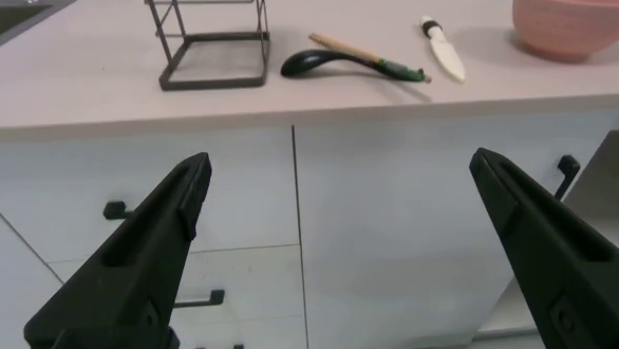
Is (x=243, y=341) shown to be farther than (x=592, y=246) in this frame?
Yes

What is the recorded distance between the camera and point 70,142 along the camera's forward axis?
368mm

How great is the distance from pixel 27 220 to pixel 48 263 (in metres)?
0.10

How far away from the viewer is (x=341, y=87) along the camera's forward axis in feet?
1.25

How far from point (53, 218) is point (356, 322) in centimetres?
55.0

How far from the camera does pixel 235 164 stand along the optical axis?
401 millimetres

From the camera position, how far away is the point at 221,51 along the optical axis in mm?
465

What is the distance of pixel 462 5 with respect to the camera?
0.64m

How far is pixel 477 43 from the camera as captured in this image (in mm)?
478

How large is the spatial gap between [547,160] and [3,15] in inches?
37.67

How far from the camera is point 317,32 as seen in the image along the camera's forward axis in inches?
20.68

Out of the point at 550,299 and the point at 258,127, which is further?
the point at 258,127

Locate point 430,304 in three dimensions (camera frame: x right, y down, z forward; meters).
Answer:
(0.240, 0.257, 0.665)

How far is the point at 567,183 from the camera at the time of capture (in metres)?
0.44

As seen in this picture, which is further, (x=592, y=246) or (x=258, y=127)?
(x=258, y=127)

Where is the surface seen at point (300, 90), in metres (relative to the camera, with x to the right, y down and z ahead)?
(-0.010, -0.091, 0.377)

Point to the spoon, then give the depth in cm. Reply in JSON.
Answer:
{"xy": [320, 61], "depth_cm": 39.6}

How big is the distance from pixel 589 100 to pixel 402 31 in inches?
10.50
